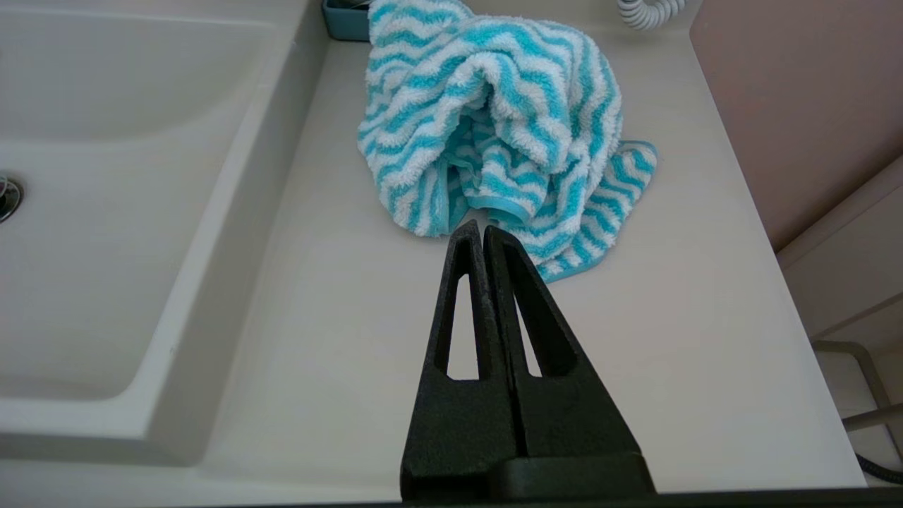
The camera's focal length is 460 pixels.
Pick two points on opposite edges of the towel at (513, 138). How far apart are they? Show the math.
True size ≈ 22.9 cm
Endpoints: (366, 85), (645, 186)
Size in pixels = √((645 - 366)² + (186 - 85)²) = 297 px
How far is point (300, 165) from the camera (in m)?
0.369
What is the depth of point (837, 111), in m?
0.511
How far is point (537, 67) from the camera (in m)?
0.257
